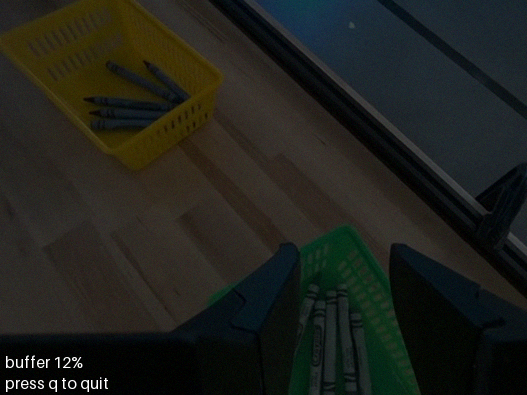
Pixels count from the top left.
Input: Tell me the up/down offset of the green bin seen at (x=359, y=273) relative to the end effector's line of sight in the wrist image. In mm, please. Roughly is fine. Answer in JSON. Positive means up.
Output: {"up_mm": -91}
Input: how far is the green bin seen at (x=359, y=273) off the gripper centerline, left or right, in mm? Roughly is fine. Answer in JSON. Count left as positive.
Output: {"left_mm": -21}
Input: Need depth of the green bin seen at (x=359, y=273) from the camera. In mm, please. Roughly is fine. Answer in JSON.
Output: {"answer_mm": 267}
